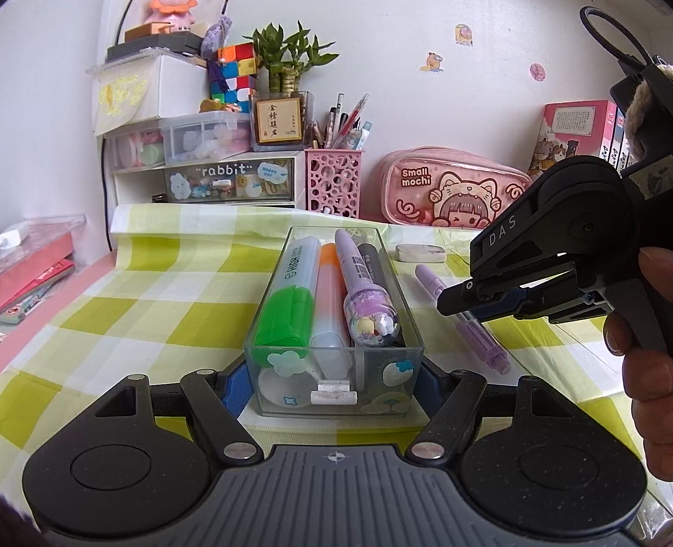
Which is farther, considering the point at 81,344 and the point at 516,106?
the point at 516,106

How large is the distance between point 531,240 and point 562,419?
0.226 feet

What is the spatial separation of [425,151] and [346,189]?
0.372ft

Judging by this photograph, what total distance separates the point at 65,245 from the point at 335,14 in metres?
0.58

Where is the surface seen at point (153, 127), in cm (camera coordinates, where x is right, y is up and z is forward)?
(-18.6, 15.1, 26.2)

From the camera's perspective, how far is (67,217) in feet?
1.40

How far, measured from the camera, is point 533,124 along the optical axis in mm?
402

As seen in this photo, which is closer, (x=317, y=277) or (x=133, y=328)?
(x=317, y=277)

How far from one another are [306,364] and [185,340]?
0.361 feet

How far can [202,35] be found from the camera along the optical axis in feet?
1.07

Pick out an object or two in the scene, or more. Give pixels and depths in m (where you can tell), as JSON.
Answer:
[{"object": "green highlighter", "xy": [290, 303], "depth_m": 0.137}, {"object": "purple novelty pen", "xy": [362, 290], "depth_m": 0.136}, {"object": "dark marker", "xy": [373, 260]}, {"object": "clear plastic box", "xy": [268, 290]}]

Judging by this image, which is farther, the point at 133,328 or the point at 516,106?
the point at 516,106

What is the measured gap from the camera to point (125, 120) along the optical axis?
8.91 inches

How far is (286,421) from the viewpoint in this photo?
13.3cm

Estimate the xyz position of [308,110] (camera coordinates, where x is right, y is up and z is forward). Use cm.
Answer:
(-3.7, 21.2, 37.6)

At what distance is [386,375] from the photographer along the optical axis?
0.378 ft

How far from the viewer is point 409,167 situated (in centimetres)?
36.2

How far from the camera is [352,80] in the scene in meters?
0.39
